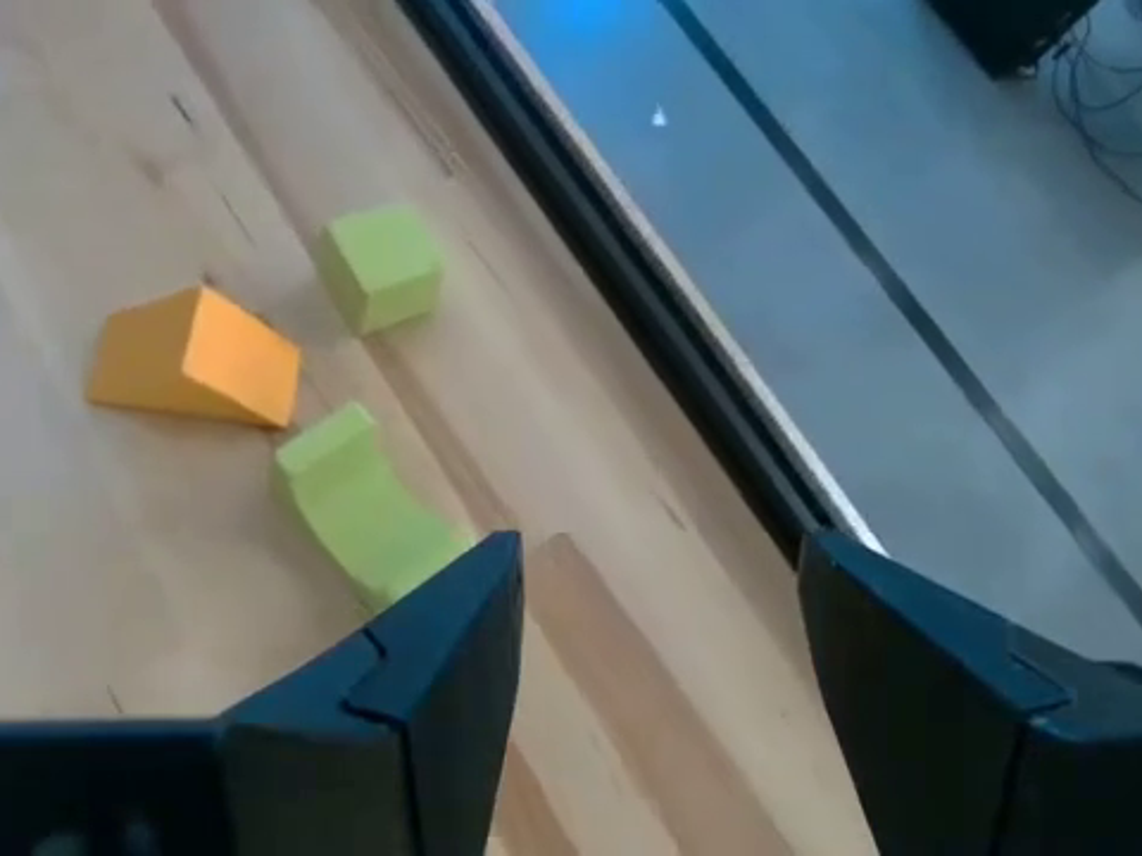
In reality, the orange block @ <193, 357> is 4 centimeters wide.
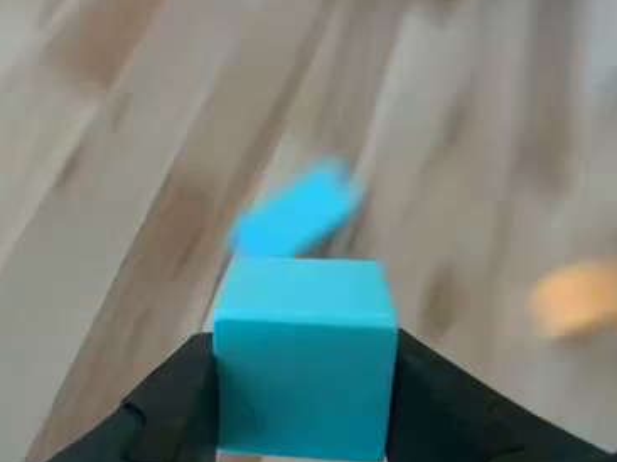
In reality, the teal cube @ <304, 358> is 3 centimeters wide.
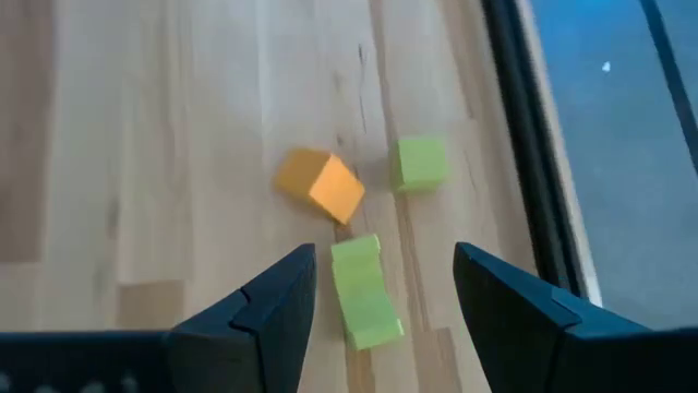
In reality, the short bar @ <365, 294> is 3 centimeters wide.
